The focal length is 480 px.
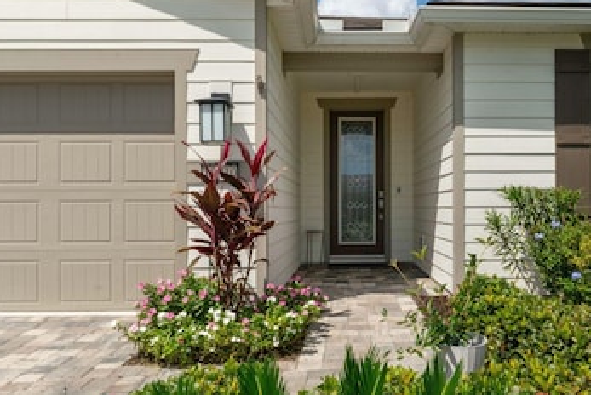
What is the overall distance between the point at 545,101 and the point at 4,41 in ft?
17.3

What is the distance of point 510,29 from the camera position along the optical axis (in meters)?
4.62

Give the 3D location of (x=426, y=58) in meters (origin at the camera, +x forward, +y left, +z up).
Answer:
(5.50, -1.56, 1.63)

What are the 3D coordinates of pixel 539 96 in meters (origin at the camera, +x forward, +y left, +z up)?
(4.68, -2.53, 1.05)

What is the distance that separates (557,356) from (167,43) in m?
4.17

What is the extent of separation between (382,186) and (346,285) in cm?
224

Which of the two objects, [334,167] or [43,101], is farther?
[334,167]

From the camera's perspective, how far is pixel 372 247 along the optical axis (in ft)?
25.3

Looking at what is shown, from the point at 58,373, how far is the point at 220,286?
4.07ft

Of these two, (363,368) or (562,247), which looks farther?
(562,247)

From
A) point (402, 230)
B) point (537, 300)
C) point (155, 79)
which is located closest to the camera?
point (537, 300)

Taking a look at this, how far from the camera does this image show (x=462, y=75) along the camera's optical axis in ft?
15.7

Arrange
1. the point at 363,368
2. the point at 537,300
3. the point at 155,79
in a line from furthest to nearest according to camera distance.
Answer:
the point at 155,79 → the point at 537,300 → the point at 363,368

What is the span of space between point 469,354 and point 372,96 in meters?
5.48

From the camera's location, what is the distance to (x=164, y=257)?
4.77 m

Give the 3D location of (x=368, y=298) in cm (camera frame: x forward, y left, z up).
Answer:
(523, -84, -113)

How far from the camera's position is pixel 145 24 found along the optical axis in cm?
478

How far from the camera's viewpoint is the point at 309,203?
7.71 meters

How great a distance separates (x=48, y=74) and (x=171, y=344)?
9.77ft

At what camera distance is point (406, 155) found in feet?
24.8

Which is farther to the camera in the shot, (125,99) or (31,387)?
(125,99)

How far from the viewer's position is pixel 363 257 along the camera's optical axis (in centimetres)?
771

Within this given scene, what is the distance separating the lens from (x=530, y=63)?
185 inches
